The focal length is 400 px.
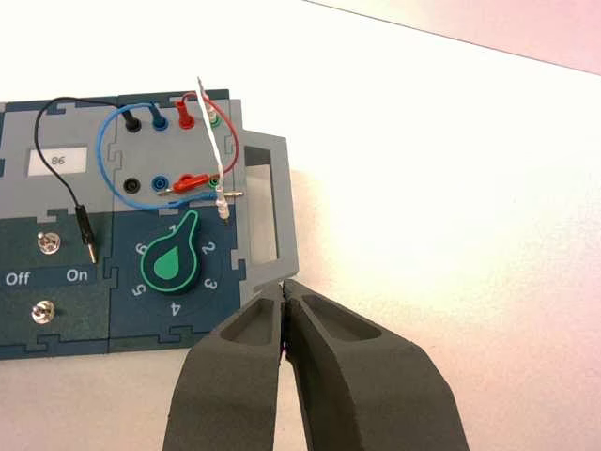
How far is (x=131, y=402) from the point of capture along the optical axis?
1.134ft

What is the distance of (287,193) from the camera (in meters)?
0.337

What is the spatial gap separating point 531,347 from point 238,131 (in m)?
0.339

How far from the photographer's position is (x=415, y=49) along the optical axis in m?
0.480

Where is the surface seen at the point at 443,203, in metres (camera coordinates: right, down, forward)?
(0.146, -0.023, 0.430)

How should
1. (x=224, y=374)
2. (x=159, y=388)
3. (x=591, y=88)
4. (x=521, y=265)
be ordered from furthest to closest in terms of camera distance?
(x=591, y=88) → (x=521, y=265) → (x=159, y=388) → (x=224, y=374)

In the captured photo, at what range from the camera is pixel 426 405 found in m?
0.073

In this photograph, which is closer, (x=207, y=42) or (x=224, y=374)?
(x=224, y=374)

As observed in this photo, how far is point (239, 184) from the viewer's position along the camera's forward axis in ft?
1.060

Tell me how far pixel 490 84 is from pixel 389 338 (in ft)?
1.544

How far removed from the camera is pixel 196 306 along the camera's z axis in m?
0.297

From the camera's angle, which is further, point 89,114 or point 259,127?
point 259,127

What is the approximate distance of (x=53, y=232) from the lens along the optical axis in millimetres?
297

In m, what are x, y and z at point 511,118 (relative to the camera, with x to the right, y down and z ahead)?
(0.232, -0.119, 0.466)

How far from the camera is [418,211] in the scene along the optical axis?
0.425 m

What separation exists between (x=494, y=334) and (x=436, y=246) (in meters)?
0.097

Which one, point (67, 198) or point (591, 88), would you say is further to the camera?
point (591, 88)

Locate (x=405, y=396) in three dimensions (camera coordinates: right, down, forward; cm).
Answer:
(1.8, 3.0, 7.3)

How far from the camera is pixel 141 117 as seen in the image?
13.02 inches

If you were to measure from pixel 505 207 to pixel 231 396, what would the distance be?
432 millimetres

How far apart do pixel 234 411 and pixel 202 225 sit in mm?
253

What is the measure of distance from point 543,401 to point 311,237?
25.8cm

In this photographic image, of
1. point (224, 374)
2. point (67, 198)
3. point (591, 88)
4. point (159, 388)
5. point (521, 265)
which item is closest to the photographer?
point (224, 374)
